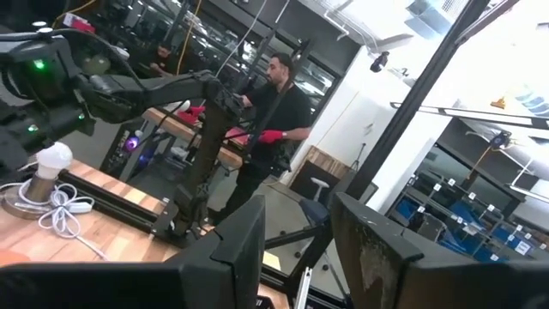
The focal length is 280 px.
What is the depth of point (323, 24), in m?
4.877
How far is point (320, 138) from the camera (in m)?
5.006
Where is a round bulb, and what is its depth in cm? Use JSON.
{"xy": [54, 158], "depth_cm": 55.5}
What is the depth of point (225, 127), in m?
0.629
